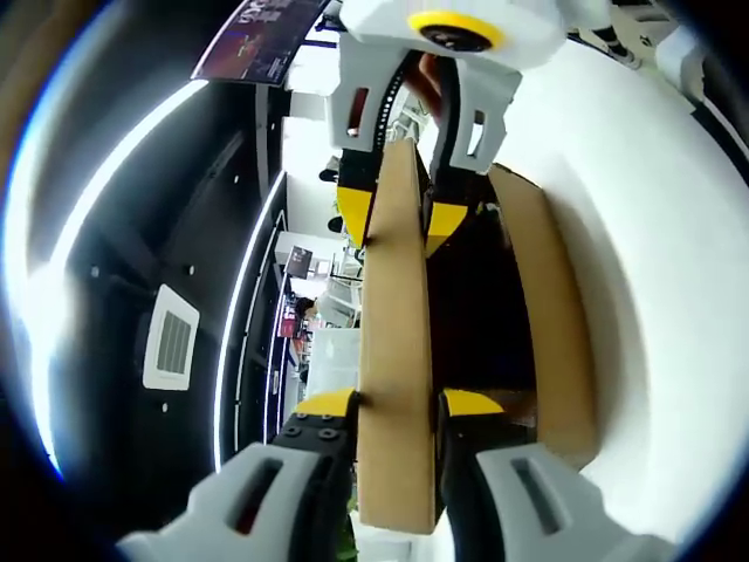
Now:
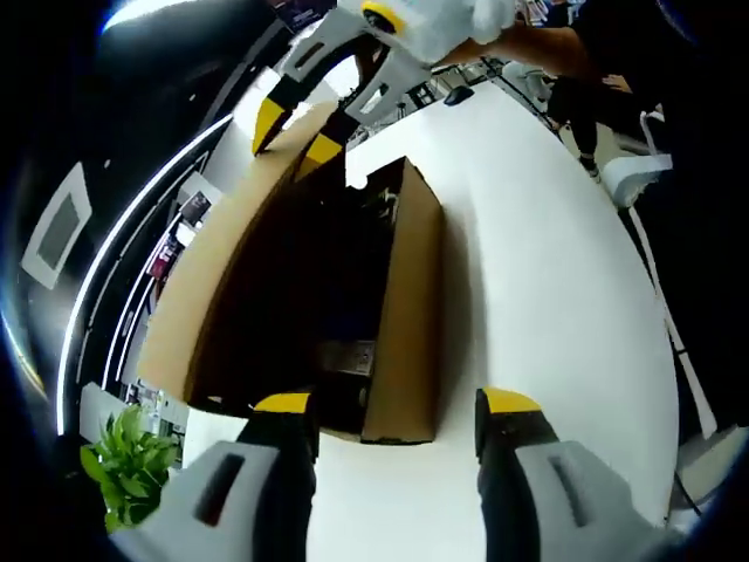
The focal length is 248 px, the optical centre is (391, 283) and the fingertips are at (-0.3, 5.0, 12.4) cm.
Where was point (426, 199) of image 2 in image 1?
[525, 192]
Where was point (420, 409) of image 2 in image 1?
[587, 424]
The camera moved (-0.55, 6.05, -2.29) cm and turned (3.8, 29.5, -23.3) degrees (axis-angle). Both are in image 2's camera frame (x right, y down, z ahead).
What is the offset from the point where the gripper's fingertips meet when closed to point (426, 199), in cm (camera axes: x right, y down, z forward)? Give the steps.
Same point in image 1: (525, 192)
Lens distortion: significant, but it mostly cancels in the depth
Corrected for the turn = (525, 192) rotated by (-3.8, -29.5, 23.3) degrees = (406, 249)
Shift in y = 249 − 199 = 50 px
Pixels from centre = 249 − 283 = -34 px
Depth = (focal length × move down − pixels from centre × move ahead) ÷ shift = (248 × 6.05 − (-34) × (-2.29)) ÷ 50 = (1500.4 − 77.86) ÷ 50 = 1422.54 ÷ 50 = 28.5 cm
Right of the camera ≈ 4.3 cm
Down from the camera ≈ -10.2 cm
From the fingertips = (right, down, depth) − fingertips = (4.3, -10.2, 28.5) − (-0.3, 5.0, 12.4) = (4.6, -15.2, 16.1) cm
Would closing now pinch that exact spot? no
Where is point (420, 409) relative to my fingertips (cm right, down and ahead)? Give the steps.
Same point in image 1: (587, 424)
Lens distortion: too large to triangulate
Depth ≈ 16.9 cm
Right of the camera ≈ 2.2 cm
Down from the camera ≈ 9.5 cm
From the fingertips = (right, down, depth) − fingertips = (2.2, 9.5, 16.9) − (-0.3, 5.0, 12.4) = (2.5, 4.5, 4.5) cm
Would closing now pinch that exact spot? no
